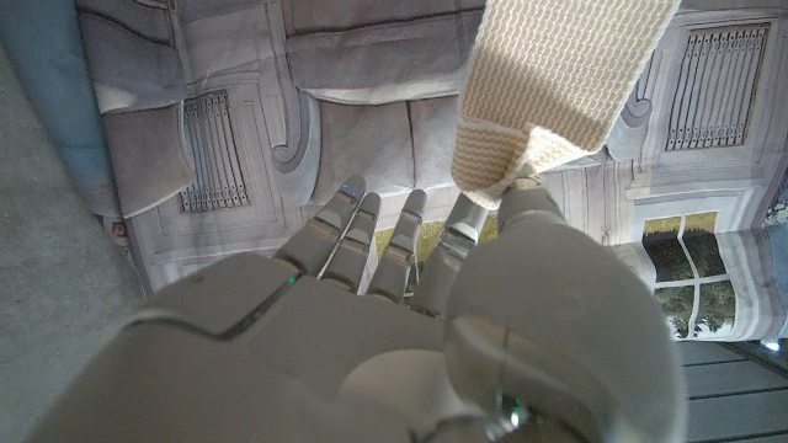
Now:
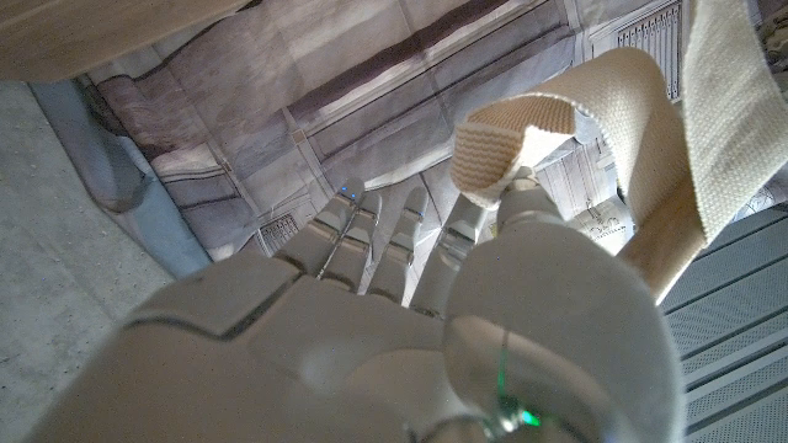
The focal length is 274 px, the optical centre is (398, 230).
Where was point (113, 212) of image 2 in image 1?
out of view
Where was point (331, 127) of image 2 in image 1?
out of view
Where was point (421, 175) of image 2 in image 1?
[408, 104]
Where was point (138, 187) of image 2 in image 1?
out of view
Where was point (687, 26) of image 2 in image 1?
[772, 58]
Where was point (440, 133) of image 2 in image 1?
[447, 60]
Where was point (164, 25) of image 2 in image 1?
out of view
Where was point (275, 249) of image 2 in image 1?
[193, 134]
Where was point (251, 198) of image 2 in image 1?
[187, 54]
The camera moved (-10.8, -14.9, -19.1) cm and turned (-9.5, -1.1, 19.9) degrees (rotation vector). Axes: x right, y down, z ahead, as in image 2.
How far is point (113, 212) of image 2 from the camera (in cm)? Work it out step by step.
In image 1: out of view, so can't triangulate
Depth ≈ 51.1 cm
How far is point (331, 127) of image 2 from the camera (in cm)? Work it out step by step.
In image 1: out of view, so can't triangulate
Depth ≈ 58.3 cm
